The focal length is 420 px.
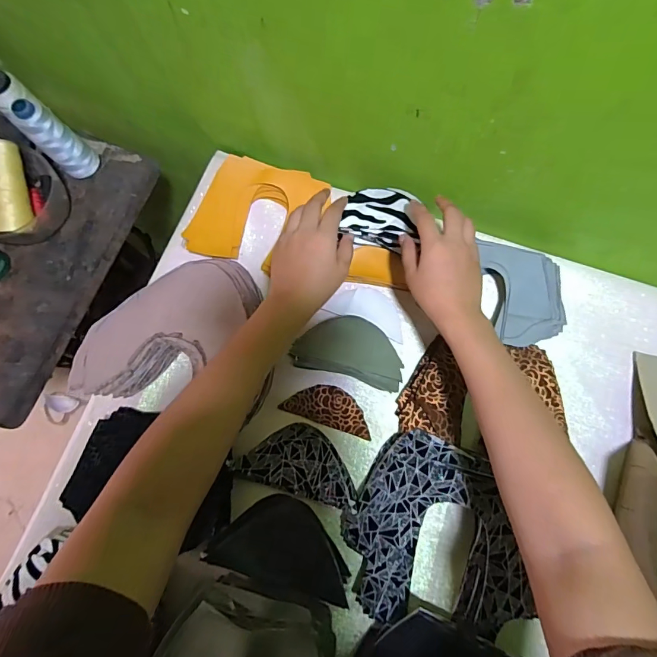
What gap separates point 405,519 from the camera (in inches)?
17.15

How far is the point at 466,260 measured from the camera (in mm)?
397

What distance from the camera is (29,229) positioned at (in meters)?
0.531

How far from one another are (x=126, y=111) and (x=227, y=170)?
18.9 cm

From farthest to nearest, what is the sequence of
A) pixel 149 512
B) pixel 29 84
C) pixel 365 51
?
1. pixel 29 84
2. pixel 365 51
3. pixel 149 512

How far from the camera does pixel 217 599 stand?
1.415 ft

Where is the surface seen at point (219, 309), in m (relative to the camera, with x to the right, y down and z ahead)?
(-0.120, -0.022, 0.481)

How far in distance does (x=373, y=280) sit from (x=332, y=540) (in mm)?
298

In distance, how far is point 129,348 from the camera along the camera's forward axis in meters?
0.460

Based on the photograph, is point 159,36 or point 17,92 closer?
point 159,36

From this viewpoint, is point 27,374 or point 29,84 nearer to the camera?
point 27,374

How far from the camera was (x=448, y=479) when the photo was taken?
43.4cm

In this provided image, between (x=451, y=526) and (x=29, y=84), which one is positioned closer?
(x=451, y=526)

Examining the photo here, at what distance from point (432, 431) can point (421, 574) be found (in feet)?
0.497

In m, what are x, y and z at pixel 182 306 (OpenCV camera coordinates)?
(-0.159, -0.025, 0.473)

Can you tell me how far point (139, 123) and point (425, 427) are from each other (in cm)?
56.0

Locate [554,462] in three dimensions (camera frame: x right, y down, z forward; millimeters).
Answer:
(166, 98, 299)

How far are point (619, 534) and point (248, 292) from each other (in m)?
0.402

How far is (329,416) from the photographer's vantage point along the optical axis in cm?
49.1

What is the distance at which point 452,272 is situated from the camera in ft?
1.277

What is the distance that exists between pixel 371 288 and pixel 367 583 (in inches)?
12.68

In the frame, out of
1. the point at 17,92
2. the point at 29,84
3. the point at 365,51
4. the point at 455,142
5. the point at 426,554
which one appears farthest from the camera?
the point at 29,84

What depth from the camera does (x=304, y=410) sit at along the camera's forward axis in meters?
0.494
